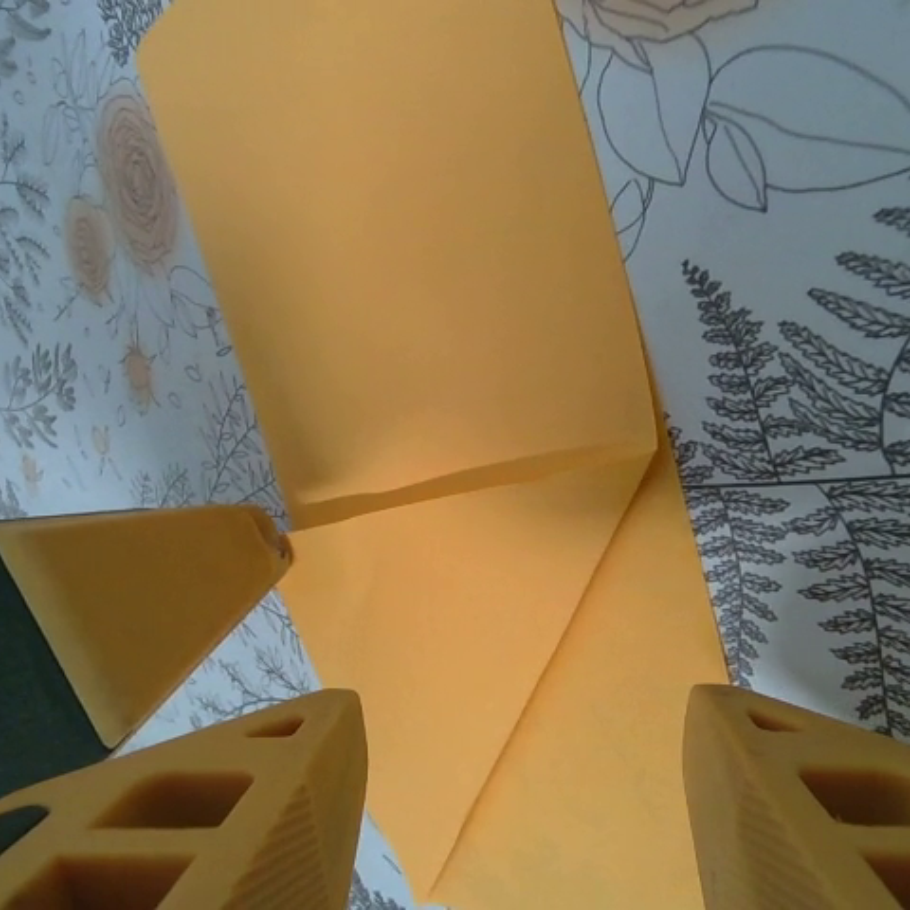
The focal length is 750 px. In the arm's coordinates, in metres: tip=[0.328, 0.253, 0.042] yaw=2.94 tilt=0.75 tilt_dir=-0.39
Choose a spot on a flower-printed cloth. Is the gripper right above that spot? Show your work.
Flower-printed cloth: at (867, 194)
Spot straight below the gripper: (645, 637)
Gap right in the image ≈ 0.023 m
Gap up in the image ≈ 0.063 m
Image right, in the arm's axes = (cos(yaw), sin(yaw)) = (cos(2.94), sin(2.94)) = (-0.980, 0.200)
Image up, in the arm's axes = (-sin(yaw), cos(yaw)) = (-0.200, -0.980)
Move = gap right × image right + gap up × image up = 0.023 × (-0.980, 0.200) + 0.063 × (-0.200, -0.980) = (-0.035, -0.057) m
New position = tip + move = (0.328, 0.253) + (-0.035, -0.057) = (0.293, 0.196) m
Distance to move = √((-0.035)² + (-0.057)²) = 0.067 m
Lined up (within 0.02 m)? 0.067 ≥ 0.02, so no
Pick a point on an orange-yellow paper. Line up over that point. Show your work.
Orange-yellow paper: at (382, 162)
Spot straight below the gripper: (645, 637)
Gap right in the image ≈ -0.053 m
Gap up in the image ≈ 0.069 m
Image right, in the arm's axes = (cos(yaw), sin(yaw)) = (cos(2.94), sin(2.94)) = (-0.980, 0.200)
Image up, in the arm's axes = (-sin(yaw), cos(yaw)) = (-0.200, -0.980)
Move = gap right × image right + gap up × image up = -0.053 × (-0.980, 0.200) + 0.069 × (-0.200, -0.980) = (0.038, -0.078) m
New position = tip + move = (0.328, 0.253) + (0.038, -0.078) = (0.366, 0.175) m
Distance to move = √(0.038² + (-0.078)²) = 0.087 m
Lined up already (within 0.02 m)? 0.087 ≥ 0.02, so no
